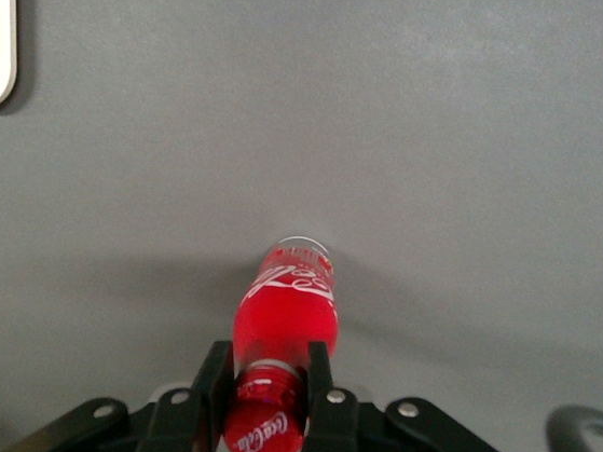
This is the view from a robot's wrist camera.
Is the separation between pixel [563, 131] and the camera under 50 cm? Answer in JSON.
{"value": true}
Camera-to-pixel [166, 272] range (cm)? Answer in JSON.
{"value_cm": 31.9}
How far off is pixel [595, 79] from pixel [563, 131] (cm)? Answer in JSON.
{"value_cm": 3.7}
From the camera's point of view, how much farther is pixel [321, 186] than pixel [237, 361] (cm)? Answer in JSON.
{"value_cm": 12.9}
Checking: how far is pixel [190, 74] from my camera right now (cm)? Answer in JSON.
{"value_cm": 29.3}
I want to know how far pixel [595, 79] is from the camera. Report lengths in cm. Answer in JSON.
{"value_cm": 27.0}
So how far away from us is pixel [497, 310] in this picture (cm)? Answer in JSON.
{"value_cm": 30.1}
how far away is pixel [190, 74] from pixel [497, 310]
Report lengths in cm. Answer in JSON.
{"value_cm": 27.7}
